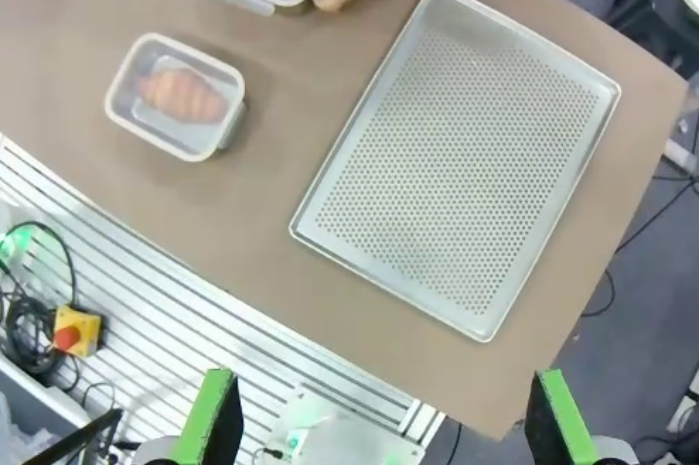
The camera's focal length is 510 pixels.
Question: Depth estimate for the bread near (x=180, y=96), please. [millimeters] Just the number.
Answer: 637

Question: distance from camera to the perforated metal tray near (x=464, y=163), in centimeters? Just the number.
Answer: 66.6

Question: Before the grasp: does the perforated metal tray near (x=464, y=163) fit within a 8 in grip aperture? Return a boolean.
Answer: False

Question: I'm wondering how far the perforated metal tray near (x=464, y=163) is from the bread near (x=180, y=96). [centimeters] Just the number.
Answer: 39.2

